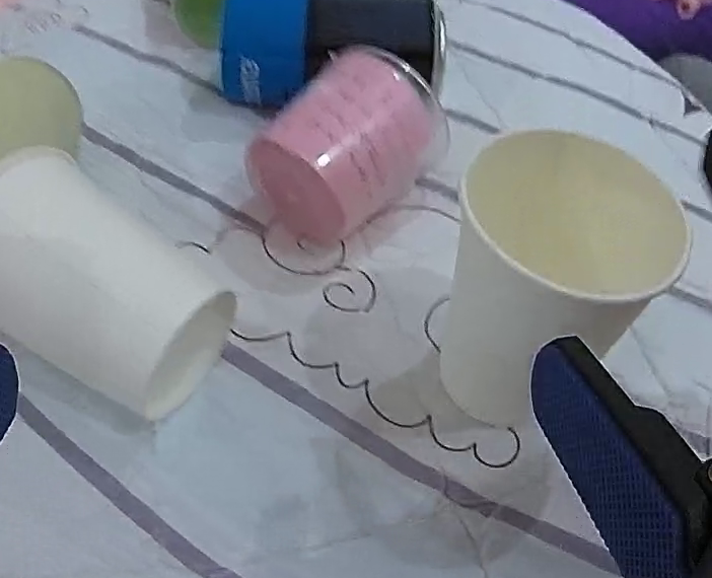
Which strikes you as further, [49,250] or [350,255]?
[350,255]

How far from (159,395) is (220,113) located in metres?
0.17

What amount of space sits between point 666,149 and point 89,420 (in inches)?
12.65

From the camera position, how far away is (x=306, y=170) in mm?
232

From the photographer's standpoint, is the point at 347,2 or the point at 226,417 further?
the point at 347,2

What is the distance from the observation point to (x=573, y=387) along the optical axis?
0.336ft

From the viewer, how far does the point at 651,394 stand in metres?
0.23

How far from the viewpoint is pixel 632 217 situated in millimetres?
190

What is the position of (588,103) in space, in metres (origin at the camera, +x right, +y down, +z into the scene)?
(0.141, -0.103, 0.342)

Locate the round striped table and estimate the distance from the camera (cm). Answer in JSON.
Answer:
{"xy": [284, 560], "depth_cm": 18.5}

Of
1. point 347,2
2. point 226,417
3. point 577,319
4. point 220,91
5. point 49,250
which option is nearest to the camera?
point 577,319

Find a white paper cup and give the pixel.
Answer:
(556, 268)

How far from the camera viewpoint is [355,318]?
24.6 centimetres

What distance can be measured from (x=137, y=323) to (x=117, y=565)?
80 millimetres

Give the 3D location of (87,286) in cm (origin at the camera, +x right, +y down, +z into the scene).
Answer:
(-8.1, 0.1, 17.7)

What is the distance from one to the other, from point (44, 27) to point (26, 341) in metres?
0.28

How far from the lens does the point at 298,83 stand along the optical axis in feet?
0.96

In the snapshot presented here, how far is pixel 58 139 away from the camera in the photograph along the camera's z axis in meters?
0.24

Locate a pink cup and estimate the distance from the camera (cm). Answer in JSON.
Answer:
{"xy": [346, 144], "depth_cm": 23.6}

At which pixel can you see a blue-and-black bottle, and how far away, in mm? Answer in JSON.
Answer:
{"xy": [325, 45], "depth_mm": 280}

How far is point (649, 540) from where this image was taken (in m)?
0.08
